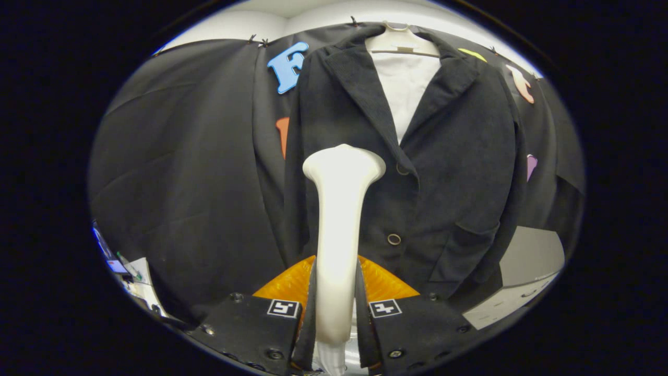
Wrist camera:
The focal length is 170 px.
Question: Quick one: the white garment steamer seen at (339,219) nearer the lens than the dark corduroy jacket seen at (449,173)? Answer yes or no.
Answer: yes

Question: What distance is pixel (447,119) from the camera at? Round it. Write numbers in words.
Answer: eighteen centimetres

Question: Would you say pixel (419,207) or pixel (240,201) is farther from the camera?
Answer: pixel (240,201)

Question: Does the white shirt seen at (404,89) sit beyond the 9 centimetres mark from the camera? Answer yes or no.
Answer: yes

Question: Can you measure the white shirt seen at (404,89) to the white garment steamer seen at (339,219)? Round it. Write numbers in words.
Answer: twenty-three centimetres

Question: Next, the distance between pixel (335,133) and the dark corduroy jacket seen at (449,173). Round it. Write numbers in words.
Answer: eighteen centimetres

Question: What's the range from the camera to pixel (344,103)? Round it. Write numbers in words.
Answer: twenty-two centimetres

